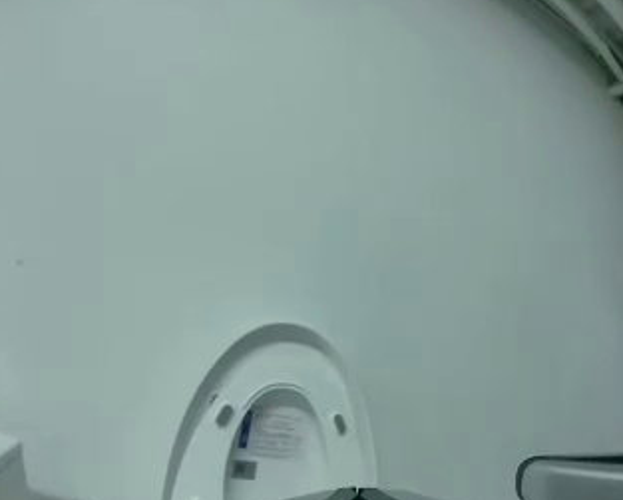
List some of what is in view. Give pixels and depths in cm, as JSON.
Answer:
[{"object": "raised seat", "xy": [275, 423], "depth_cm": 54.5}]

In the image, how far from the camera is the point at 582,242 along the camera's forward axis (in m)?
0.925

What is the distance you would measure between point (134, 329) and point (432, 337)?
2.414 feet

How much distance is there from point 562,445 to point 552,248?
0.783m

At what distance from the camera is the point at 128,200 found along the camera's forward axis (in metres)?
0.674

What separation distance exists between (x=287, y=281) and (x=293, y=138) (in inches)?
14.07

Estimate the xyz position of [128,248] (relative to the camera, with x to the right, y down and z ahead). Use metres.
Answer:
(-0.412, -0.022, 0.654)

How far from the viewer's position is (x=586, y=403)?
80.2 centimetres

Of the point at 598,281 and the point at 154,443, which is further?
the point at 598,281

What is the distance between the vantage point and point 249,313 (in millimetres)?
668

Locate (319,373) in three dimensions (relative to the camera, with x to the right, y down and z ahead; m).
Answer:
(0.013, 0.265, 0.611)

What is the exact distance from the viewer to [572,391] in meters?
0.796

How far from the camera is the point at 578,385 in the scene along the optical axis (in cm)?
80.7

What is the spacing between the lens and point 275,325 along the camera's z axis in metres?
0.596

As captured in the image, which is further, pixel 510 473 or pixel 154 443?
pixel 510 473

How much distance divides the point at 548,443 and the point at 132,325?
138.8 cm

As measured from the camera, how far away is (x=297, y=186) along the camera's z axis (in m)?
0.747
